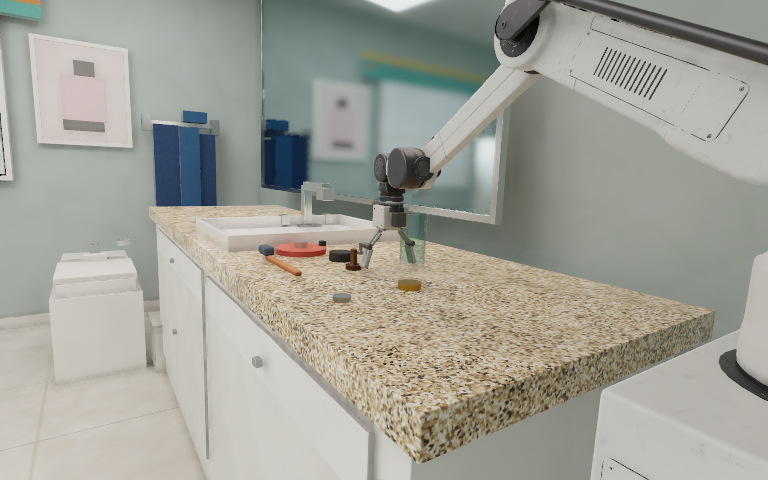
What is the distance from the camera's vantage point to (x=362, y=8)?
74.13 inches

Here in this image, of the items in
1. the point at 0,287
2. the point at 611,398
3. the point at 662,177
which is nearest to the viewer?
the point at 611,398

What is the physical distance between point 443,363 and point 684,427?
0.31m

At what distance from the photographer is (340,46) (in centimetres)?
206.0

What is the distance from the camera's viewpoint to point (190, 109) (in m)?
3.46

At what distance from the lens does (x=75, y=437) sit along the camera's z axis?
1871 mm

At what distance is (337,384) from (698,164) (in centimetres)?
104.1

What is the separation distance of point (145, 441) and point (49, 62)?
2592 mm

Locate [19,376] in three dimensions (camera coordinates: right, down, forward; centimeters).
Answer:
(-197.6, 74.0, 237.3)

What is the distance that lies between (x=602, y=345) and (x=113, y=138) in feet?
11.52

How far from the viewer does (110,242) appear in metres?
3.29

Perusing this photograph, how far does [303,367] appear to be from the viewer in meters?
0.79

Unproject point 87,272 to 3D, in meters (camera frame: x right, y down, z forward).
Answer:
(-1.634, 0.179, 2.413)

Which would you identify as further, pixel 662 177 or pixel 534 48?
pixel 662 177

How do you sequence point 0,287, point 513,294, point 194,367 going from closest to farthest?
point 513,294 < point 194,367 < point 0,287

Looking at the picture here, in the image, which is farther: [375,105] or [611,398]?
[375,105]

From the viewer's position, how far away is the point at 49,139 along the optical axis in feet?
9.74

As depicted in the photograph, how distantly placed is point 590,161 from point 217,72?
315.5 cm

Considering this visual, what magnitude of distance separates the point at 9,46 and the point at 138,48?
0.74 m

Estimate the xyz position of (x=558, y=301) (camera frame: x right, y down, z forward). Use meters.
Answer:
(0.361, 0.127, 0.907)

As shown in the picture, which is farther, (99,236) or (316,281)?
(99,236)

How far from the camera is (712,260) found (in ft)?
3.52

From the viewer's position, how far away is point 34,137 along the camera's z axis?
9.693ft
